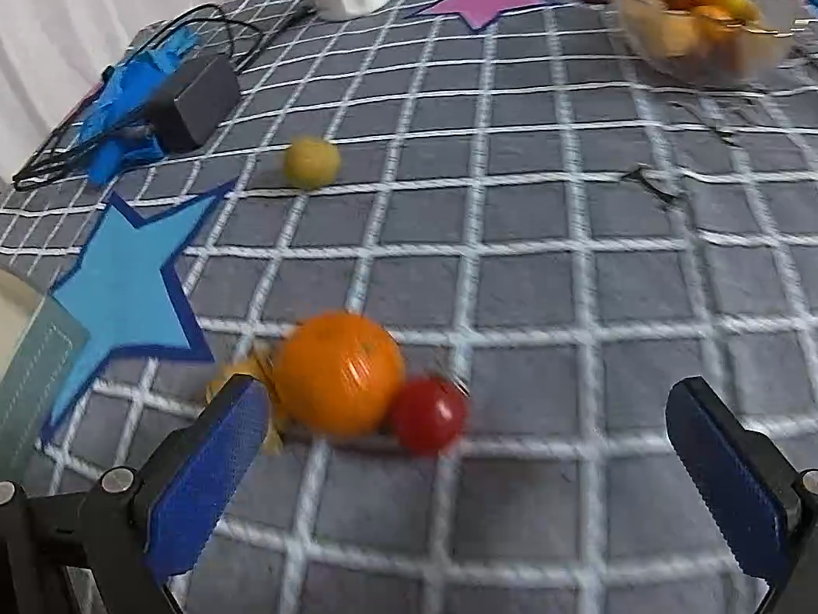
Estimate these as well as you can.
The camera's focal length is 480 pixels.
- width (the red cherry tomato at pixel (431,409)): 2.2 cm.
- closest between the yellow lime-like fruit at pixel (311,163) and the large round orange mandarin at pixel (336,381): The large round orange mandarin.
